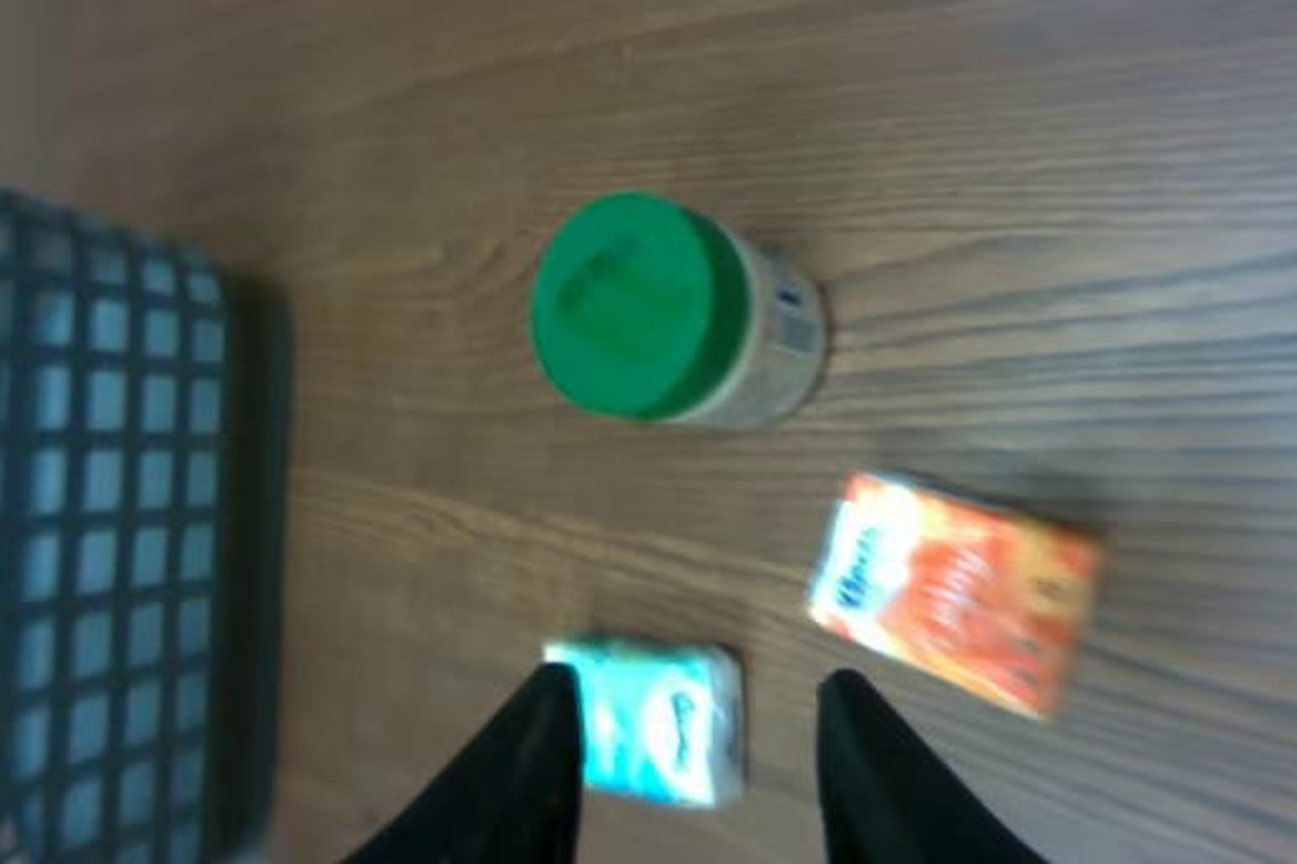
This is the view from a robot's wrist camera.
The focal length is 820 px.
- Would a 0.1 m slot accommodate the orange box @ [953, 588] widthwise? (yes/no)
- Yes.
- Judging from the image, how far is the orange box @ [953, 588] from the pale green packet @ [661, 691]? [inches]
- About 4 in.
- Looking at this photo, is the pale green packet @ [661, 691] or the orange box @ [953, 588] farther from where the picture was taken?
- The pale green packet lies farther out.
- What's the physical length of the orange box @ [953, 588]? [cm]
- Approximately 8 cm.
